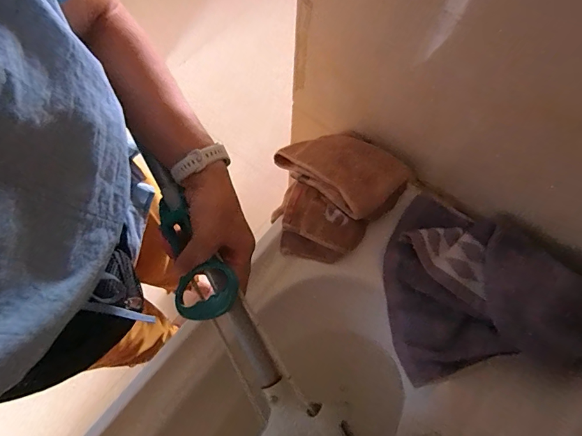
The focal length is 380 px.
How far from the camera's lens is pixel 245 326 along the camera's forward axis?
0.408 m

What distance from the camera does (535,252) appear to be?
0.477 m

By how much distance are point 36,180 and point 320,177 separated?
1.260 feet

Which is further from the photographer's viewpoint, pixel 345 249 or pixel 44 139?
pixel 345 249

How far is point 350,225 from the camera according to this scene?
54.5cm

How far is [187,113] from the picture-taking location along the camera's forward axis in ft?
1.227

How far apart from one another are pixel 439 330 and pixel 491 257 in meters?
0.120

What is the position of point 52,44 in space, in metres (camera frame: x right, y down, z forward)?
(-0.136, -0.099, 0.211)

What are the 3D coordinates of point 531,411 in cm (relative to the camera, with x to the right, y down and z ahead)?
(28.4, 22.8, 45.3)

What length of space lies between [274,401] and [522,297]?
12.96 inches

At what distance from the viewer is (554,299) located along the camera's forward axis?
1.507 feet

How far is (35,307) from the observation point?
0.249 m

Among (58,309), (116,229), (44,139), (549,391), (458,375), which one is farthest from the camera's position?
(458,375)

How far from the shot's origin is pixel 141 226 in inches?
19.59

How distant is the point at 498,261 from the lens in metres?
0.496

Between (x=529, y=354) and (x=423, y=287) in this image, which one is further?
(x=423, y=287)

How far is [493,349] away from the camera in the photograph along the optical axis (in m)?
0.483

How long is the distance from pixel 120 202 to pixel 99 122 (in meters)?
0.081

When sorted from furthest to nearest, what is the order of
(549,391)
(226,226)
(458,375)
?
(458,375)
(549,391)
(226,226)

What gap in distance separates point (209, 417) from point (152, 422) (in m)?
0.090

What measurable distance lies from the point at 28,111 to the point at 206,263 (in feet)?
0.714

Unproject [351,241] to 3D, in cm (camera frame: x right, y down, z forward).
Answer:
(8.7, 3.3, 54.3)

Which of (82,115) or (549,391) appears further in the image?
(549,391)
